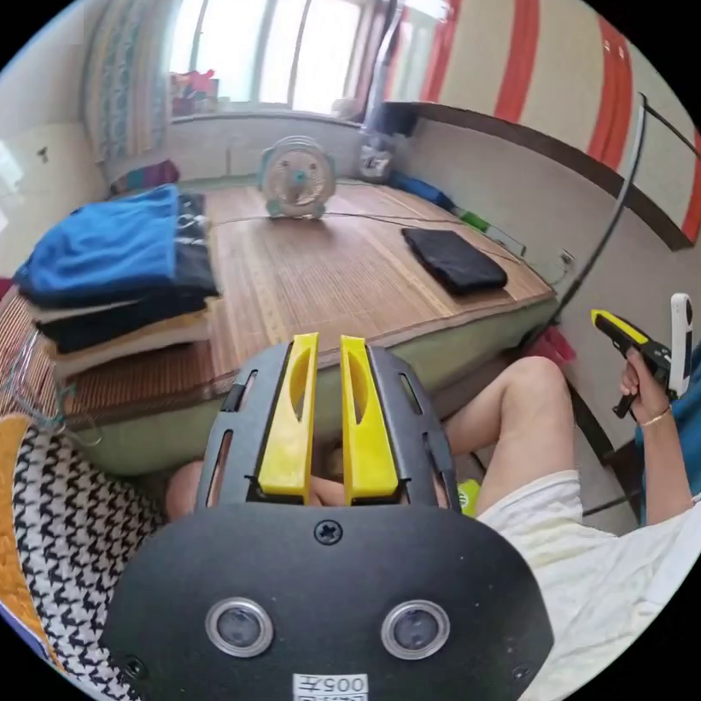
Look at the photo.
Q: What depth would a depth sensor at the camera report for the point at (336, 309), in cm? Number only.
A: 59.1
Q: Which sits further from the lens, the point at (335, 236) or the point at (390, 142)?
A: point at (390, 142)
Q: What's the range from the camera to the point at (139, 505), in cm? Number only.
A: 28.9
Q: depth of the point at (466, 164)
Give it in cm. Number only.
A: 148.1
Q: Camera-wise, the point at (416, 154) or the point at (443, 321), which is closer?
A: point at (443, 321)
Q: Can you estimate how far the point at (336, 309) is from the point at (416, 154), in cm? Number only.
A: 221.7
